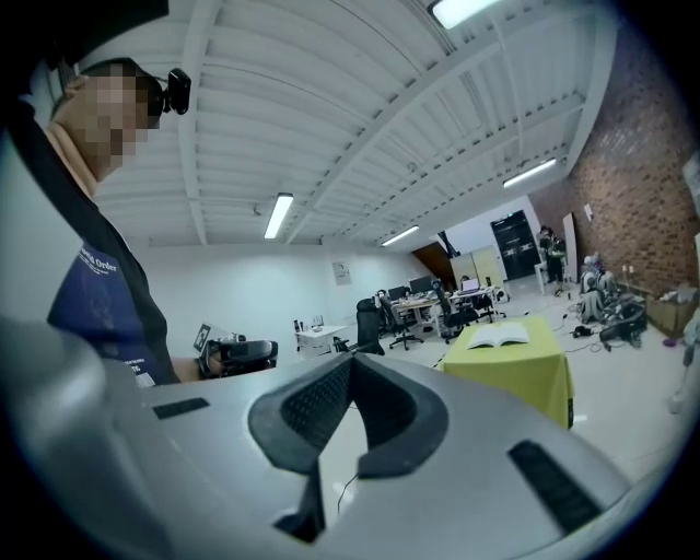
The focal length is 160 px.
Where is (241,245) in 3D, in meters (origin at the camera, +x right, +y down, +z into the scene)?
(-2.329, -0.628, 3.078)

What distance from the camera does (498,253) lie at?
704.6 cm

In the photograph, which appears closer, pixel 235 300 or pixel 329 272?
pixel 235 300

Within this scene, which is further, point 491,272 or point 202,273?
point 491,272

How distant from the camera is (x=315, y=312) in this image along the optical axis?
3.660 m

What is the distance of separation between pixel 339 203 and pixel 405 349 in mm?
3057

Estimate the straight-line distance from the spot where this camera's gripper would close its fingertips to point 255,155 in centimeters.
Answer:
230.2

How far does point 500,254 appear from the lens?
22.852ft

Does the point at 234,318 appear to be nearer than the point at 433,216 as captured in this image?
Yes

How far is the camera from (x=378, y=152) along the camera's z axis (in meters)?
1.916

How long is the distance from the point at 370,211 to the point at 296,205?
1.604m

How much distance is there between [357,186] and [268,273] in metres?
2.451

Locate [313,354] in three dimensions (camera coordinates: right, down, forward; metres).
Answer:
(-0.771, 1.581, 3.065)

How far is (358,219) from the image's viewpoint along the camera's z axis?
3764 mm

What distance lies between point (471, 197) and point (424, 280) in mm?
2435

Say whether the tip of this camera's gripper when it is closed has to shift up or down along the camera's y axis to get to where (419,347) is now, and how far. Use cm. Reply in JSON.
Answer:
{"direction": "down", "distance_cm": 131.5}

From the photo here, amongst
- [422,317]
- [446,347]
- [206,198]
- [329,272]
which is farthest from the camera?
[422,317]

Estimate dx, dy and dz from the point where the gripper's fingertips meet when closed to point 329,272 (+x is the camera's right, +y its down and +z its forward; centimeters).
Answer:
(-54.7, -11.7, 396.5)

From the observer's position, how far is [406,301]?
403.7 centimetres

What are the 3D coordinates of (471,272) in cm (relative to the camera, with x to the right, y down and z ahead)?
(468.3, -9.9, 567.3)

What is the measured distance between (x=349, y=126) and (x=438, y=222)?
3898 millimetres

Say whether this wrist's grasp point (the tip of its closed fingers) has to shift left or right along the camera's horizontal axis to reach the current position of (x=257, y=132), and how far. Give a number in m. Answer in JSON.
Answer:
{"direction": "left", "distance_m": 0.964}

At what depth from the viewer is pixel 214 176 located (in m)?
1.547

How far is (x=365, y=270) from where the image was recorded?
483.0cm

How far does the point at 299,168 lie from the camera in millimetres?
1930

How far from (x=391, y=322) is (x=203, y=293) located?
364.2 centimetres

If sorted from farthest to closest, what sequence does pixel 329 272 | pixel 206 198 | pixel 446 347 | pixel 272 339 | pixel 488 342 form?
pixel 329 272 > pixel 272 339 > pixel 446 347 > pixel 206 198 > pixel 488 342
